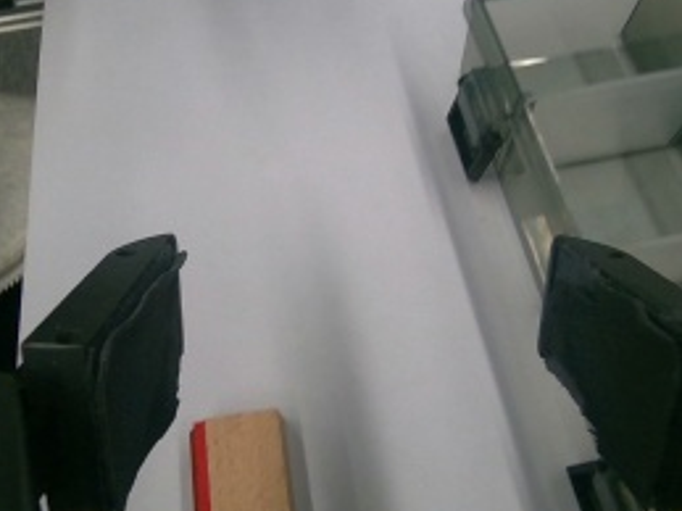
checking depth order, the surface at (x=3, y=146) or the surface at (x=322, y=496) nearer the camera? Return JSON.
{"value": "surface at (x=322, y=496)"}
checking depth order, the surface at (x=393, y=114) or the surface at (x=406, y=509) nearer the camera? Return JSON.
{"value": "surface at (x=406, y=509)"}
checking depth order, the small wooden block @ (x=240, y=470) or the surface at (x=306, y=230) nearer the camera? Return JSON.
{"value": "small wooden block @ (x=240, y=470)"}
